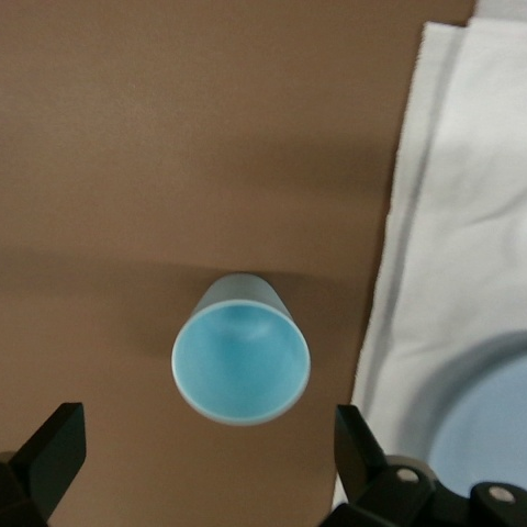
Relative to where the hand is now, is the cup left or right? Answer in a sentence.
Compared with the jaws, the cup is off to the right.

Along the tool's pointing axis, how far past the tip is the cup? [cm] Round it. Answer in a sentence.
The remaining forward travel before the fingers are even with the cup is 13 cm.

